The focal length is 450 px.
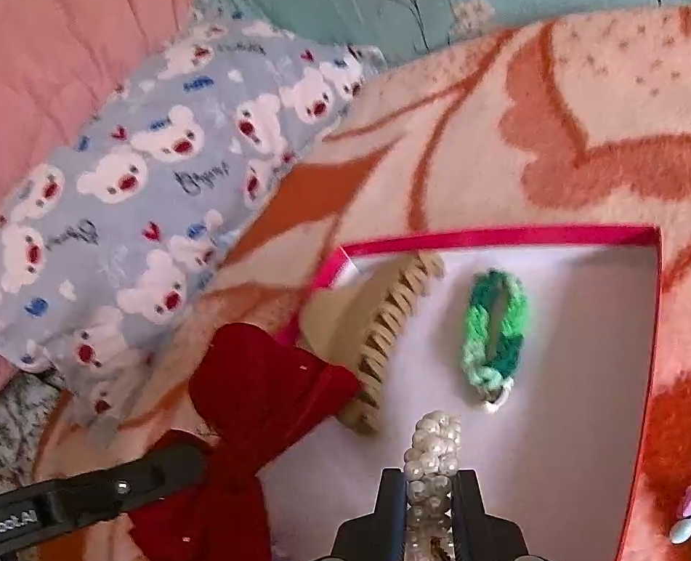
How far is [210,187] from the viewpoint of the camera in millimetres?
439

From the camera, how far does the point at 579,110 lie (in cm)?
30.2

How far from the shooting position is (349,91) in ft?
1.773

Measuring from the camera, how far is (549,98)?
0.330m

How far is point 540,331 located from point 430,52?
403 millimetres

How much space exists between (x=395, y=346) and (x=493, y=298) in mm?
61

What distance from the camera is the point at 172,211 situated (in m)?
0.417

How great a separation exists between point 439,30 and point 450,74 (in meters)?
0.076

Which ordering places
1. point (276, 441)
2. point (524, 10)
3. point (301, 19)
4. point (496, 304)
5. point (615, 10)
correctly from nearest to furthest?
point (276, 441)
point (496, 304)
point (615, 10)
point (524, 10)
point (301, 19)

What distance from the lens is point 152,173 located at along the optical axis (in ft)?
1.350

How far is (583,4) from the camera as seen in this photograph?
32.6cm

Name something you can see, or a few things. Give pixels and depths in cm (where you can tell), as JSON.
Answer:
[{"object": "green braided band", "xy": [491, 333]}, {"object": "teddy bear pillow", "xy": [147, 195], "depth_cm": 40.7}, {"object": "pearl scrunchie", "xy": [436, 449], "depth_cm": 11.8}]

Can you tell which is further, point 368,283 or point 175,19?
point 175,19

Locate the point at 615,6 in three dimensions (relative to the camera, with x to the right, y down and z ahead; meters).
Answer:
(0.228, -0.274, 0.306)

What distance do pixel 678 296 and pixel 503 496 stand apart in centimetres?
13.2

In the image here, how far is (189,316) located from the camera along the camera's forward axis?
44.2 centimetres

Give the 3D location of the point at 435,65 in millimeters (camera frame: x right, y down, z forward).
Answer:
(86, -238, 442)

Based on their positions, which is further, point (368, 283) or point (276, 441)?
point (368, 283)
